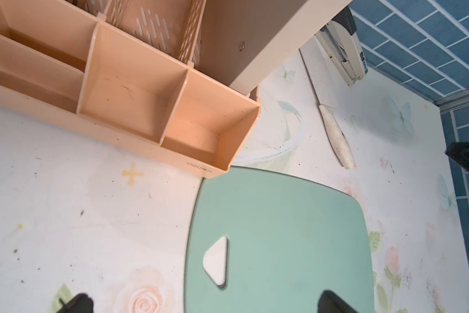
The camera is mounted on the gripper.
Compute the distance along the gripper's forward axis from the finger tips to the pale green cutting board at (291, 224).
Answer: Estimated 21.3 centimeters.
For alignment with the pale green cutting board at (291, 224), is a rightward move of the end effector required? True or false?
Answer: true
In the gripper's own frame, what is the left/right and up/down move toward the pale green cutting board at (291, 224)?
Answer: It's 13.0 centimeters to the right and 15.9 centimeters down in the gripper's frame.
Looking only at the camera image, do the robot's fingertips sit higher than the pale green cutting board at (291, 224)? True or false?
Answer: False.
